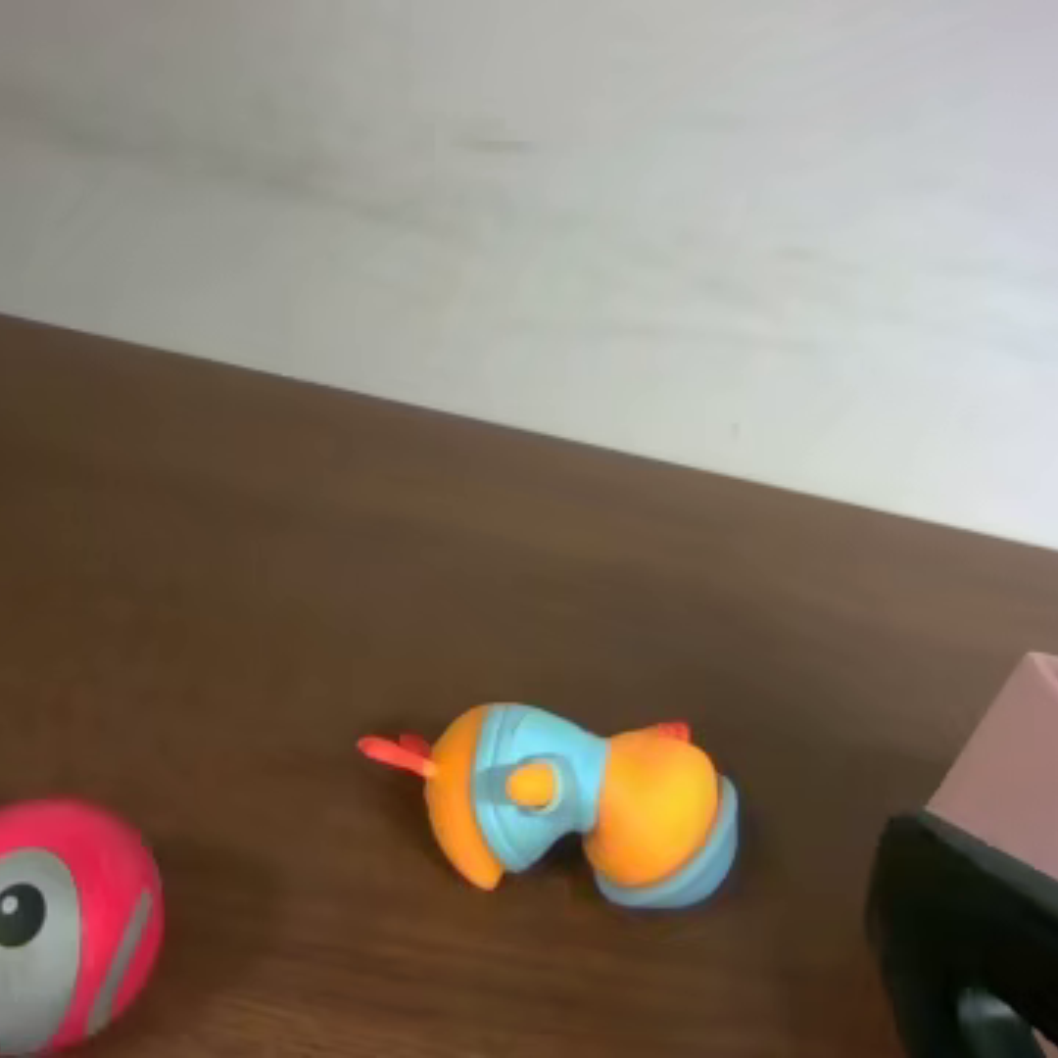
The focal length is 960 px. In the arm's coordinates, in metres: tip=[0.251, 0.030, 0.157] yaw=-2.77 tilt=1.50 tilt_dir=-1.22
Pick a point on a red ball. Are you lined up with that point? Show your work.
Red ball: pixel (57, 918)
Where the gripper would land, going straight down: below the image
Error right in the image ≈ -0.060 m
Error up in the image ≈ 0.073 m
Image right, in the arm's axes = (cos(yaw), sin(yaw)) = (cos(-2.77), sin(-2.77)) = (-0.932, -0.363)
Image up, in the arm's axes = (-sin(yaw), cos(yaw)) = (0.363, -0.932)
Move = error right · image right + error up · image up = -0.060 · (-0.932, -0.363) + 0.073 · (0.363, -0.932) = (0.082, -0.046) m
Goal = tip + move = (0.251, 0.030) + (0.082, -0.046) = (0.333, -0.016) m
Distance to move = √(0.082² + (-0.046)²) = 0.094 m
Lined up (within 0.02 m)? 0.094 ≥ 0.02, so no
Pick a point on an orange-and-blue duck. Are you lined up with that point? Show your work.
Orange-and-blue duck: pixel (556, 800)
Where the gripper would land, going straight down: below the image
Error right in the image ≈ 0.065 m
Error up in the image ≈ 0.139 m
Image right, in the arm's axes = (cos(yaw), sin(yaw)) = (cos(-2.77), sin(-2.77)) = (-0.932, -0.363)
Image up, in the arm's axes = (-sin(yaw), cos(yaw)) = (0.363, -0.932)
Move = error right · image right + error up · image up = 0.065 · (-0.932, -0.363) + 0.139 · (0.363, -0.932) = (-0.010, -0.153) m
Goal = tip + move = (0.251, 0.030) + (-0.010, -0.153) = (0.241, -0.123) m
Distance to move = √((-0.010)² + (-0.153)²) = 0.153 m
Lined up (within 0.02 m)? 0.153 ≥ 0.02, so no
